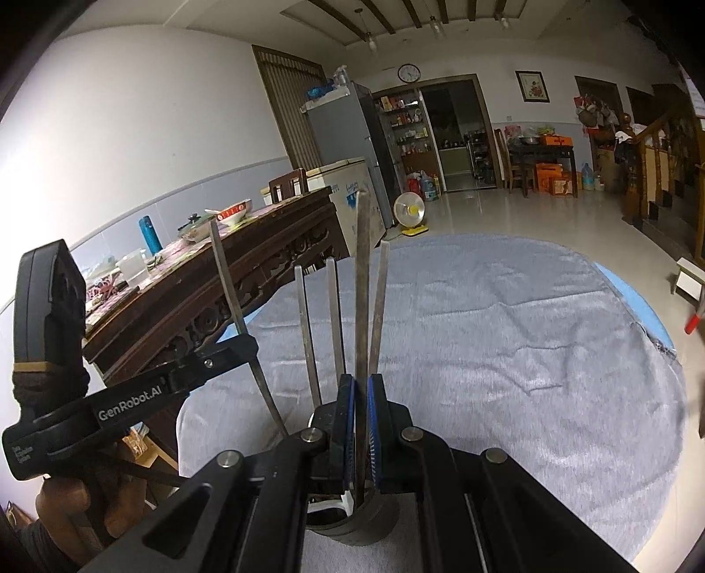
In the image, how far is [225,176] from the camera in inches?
64.45

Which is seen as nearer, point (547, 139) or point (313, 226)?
point (313, 226)

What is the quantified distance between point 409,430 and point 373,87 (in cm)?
495.5

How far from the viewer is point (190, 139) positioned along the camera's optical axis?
1.298 meters

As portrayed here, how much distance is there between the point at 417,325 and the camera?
1.394 ft

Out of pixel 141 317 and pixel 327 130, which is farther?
pixel 327 130

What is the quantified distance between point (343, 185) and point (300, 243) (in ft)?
4.331

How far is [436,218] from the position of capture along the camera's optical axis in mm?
2974

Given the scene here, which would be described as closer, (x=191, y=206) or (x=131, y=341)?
(x=131, y=341)

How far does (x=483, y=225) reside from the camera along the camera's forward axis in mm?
2433

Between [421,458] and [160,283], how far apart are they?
55.2 cm

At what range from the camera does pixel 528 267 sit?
467 millimetres

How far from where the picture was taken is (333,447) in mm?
78

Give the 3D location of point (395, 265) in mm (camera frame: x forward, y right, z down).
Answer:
(644, 92, -110)

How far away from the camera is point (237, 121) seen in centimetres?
166.2

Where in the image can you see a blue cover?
(632, 295)

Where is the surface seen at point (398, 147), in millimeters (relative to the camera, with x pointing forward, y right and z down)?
(3737, 661, -2612)

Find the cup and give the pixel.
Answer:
(366, 524)

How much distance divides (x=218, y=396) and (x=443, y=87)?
4933 mm
